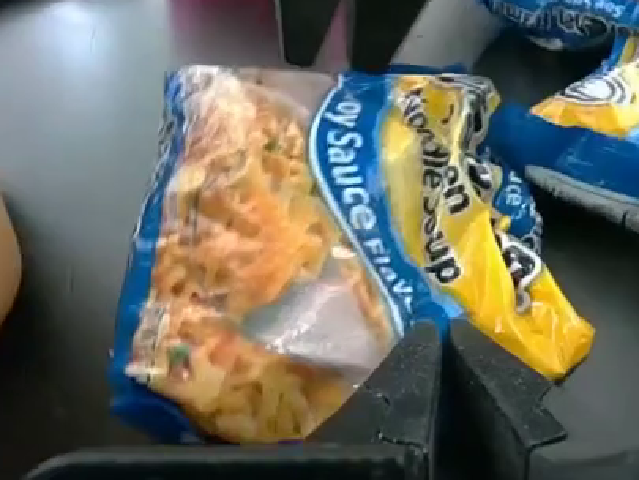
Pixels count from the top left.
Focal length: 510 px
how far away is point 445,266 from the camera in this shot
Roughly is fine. 0.11 metres
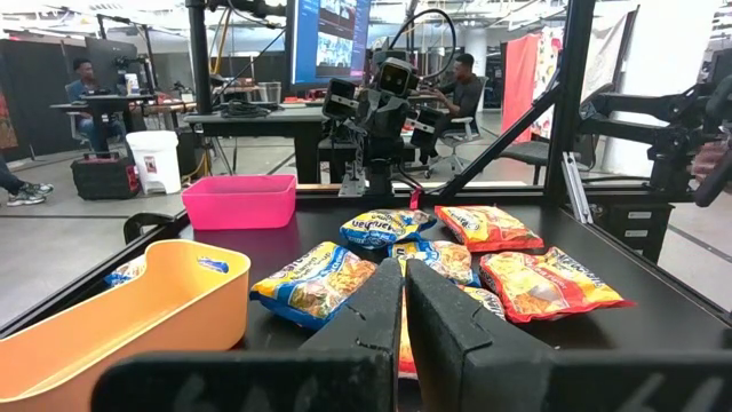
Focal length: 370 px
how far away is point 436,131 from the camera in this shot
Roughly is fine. 0.58 metres
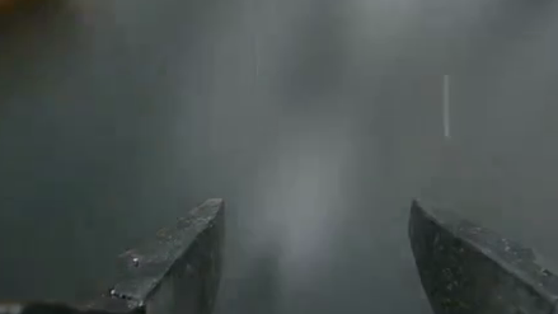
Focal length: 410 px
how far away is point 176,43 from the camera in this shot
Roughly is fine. 0.27 metres
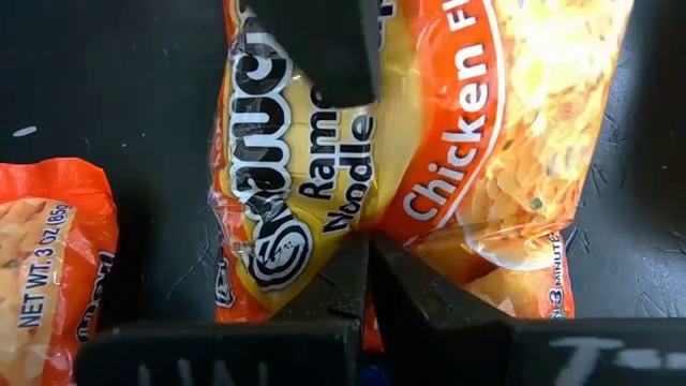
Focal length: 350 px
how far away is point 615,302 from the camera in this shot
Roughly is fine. 0.12 metres
